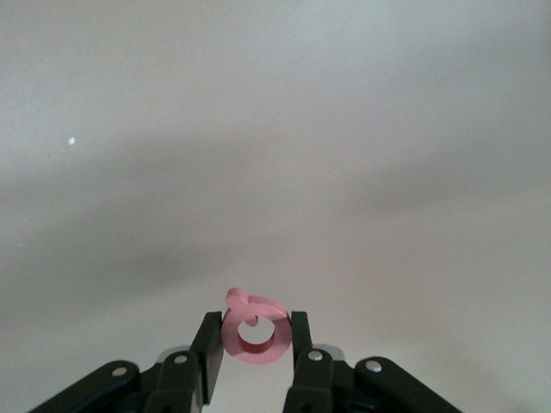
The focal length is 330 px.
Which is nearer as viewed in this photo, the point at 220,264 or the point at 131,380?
the point at 131,380

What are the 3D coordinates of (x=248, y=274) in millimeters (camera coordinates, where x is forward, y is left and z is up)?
(339, 30, -67)

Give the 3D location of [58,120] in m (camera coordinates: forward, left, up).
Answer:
(0.277, 0.184, 0.073)

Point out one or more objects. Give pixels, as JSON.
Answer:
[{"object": "red letter", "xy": [251, 331]}]

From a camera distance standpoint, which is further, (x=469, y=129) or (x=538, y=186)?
(x=538, y=186)

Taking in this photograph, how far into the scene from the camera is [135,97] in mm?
275

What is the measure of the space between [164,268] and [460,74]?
1.077 feet

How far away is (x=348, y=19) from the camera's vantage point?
0.881 ft

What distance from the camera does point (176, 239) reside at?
0.320m

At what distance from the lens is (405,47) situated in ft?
0.916

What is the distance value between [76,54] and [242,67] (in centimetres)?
13.1

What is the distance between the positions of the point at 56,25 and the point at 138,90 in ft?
0.239

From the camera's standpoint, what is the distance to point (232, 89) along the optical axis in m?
0.279

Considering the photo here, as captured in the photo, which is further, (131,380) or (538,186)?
(538,186)

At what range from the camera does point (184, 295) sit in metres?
0.341

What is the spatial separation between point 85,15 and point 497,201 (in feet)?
1.324

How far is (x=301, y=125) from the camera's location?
0.294m

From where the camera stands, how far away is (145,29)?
0.259m
